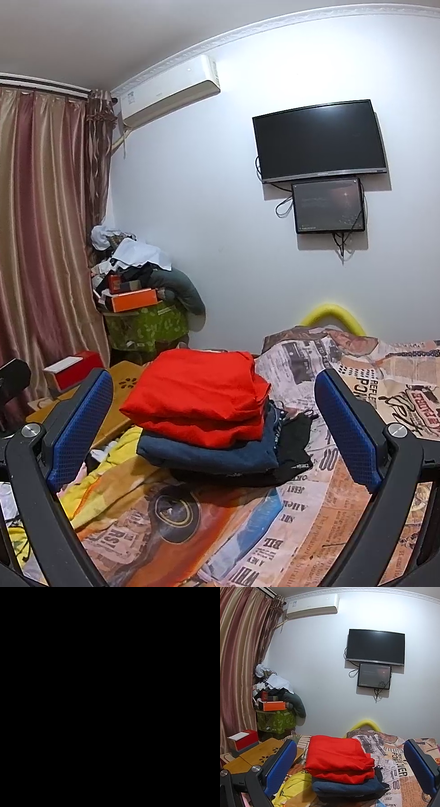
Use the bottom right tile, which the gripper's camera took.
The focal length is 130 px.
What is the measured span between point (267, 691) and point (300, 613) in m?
1.256

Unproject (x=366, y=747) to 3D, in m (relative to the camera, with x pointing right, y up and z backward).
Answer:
(0.225, -0.318, -0.777)

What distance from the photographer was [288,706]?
1.599 metres

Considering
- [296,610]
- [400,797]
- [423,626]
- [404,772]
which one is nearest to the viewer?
[400,797]

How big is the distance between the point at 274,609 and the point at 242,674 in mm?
1142

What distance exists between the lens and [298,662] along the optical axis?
184.6 cm

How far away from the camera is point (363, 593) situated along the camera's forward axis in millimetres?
1505

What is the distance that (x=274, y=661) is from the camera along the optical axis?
1972 mm

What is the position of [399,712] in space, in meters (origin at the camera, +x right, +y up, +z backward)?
(0.866, -0.186, -1.490)

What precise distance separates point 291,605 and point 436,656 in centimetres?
228.6

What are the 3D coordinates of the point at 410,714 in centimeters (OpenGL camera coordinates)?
(100.7, -21.2, -144.7)

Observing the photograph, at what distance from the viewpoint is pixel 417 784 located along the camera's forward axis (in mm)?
381

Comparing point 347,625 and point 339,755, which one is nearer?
point 339,755

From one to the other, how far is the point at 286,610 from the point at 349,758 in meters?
2.410

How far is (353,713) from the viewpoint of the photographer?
1.665 m

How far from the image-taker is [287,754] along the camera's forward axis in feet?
0.342

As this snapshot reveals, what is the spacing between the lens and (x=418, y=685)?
1.396 m

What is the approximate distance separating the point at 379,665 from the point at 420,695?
2.196 feet

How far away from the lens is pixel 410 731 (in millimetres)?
1456

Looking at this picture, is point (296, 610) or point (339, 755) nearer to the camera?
point (339, 755)

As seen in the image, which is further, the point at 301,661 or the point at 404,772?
the point at 301,661

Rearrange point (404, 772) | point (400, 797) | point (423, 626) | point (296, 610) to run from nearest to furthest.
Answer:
point (400, 797) < point (404, 772) < point (423, 626) < point (296, 610)

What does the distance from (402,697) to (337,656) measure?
0.981m
